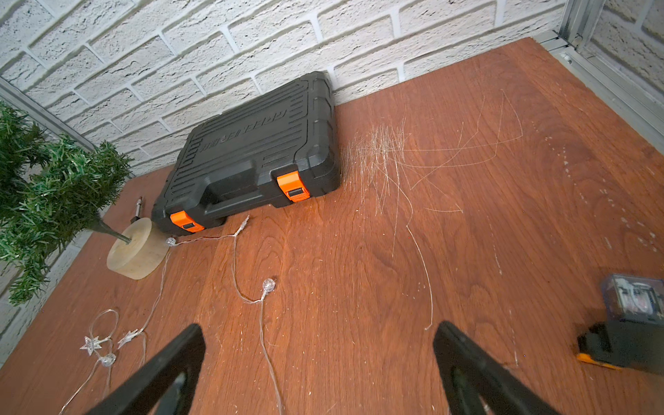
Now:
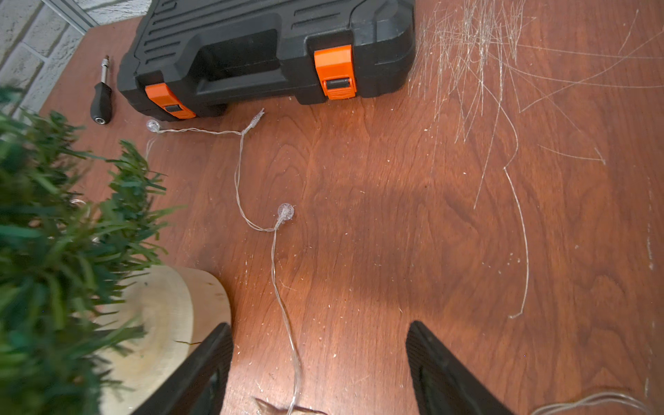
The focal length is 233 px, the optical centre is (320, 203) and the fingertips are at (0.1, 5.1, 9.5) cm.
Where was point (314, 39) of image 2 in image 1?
[275, 171]
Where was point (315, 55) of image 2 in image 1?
[277, 179]
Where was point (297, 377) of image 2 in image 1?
out of view
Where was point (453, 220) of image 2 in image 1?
[380, 267]
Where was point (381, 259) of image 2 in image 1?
[337, 307]
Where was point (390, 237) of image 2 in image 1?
[342, 289]
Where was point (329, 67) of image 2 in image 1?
[287, 184]
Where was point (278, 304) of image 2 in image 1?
[266, 360]
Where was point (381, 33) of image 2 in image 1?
[312, 162]
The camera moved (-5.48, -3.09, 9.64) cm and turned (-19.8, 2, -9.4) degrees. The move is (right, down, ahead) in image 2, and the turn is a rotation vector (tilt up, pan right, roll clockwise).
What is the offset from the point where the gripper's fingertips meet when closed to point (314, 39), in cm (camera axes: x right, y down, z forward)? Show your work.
Same point in image 1: (275, 171)
Lens distortion: small
Corrected for the turn = (275, 171) rotated by (19.8, -2, 9.4) degrees = (274, 72)
Shift in x = 274 - 314 = -40 px
Pixels from centre = 274 - 320 = -46 px
Depth = (focal length × move right - pixels from centre × move ahead) / shift = (233 × (-5.48) - (-46) × 9.64) / (-40) = (-1276.84 - (-443.44)) / (-40) = -833.4 / (-40) = 20.8 cm
Right of the camera ≈ -0.5 cm
Down from the camera ≈ -13.7 cm
Offset = (right, down, depth) - fingertips = (-0.5, -13.7, 20.8) - (0.1, 5.1, 9.5) = (-0.6, -18.8, 11.3) cm
Would the fingertips close on that exact spot? no
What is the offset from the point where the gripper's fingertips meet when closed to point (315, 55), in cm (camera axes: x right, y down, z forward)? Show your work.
Same point in image 1: (277, 179)
Lens distortion: small
Corrected for the turn = (277, 179) rotated by (19.8, -2, 9.4) degrees = (275, 82)
Shift in x = 275 - 315 = -40 px
Pixels from centre = 275 - 320 = -45 px
Depth = (focal length × move right - pixels from centre × move ahead) / shift = (233 × (-5.48) - (-45) × 9.64) / (-40) = (-1276.84 - (-433.8)) / (-40) = -843.04 / (-40) = 21.1 cm
Right of the camera ≈ -0.4 cm
Down from the camera ≈ -12.5 cm
Offset = (right, down, depth) - fingertips = (-0.4, -12.5, 21.1) - (0.1, 5.1, 9.5) = (-0.5, -17.6, 11.6) cm
Would the fingertips close on that exact spot? no
